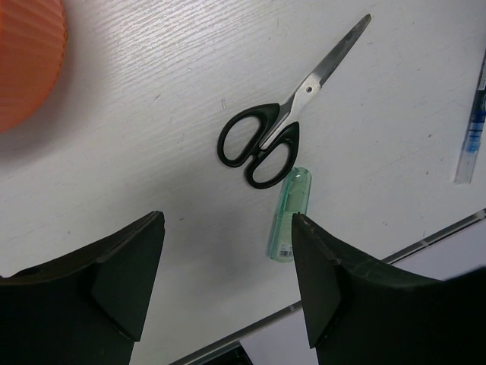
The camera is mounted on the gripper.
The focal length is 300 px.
1. How far past the fingertips, in the pointing direction, is the pale green tube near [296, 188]? Measure in m. Digits only.
0.075
2. What is the current distance between the fingertips and the black-handled scissors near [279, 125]? Measure in m. Digits only.
0.113
3. Looking at the image, how far left or right of the fingertips is the round orange-red cup? Measure in m. Digits only. Positive means right.
-0.091
4. The pale green tube is on the left or the right of the end effector?
right
5. If we only count the gripper's forward direction, how far is the round orange-red cup from the fingertips? Measure in m. Digits only.
0.064
